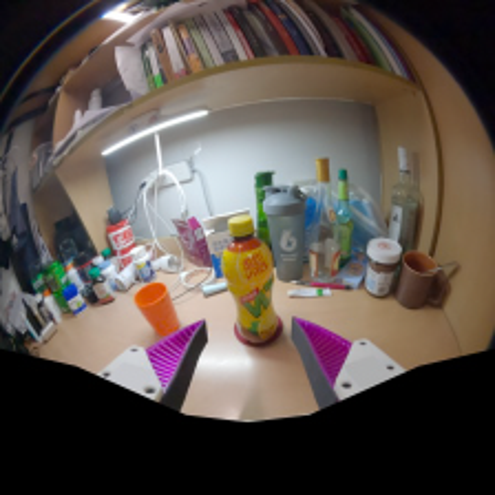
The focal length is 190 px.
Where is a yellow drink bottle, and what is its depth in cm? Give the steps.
Pixel: (248, 261)
Endpoints: (227, 284), (273, 275)
Size in pixels = sqrt((273 - 227)**2 + (284 - 275)**2) = 47 px
Real size ~ 5.8 cm
Depth = focal length * real size / size in pixels = 190 * 5.8 / 47 = 23.4 cm
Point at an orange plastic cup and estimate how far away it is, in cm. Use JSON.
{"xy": [155, 303], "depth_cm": 30.5}
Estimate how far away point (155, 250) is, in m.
0.65
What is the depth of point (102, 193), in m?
0.57
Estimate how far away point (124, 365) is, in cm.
6.7
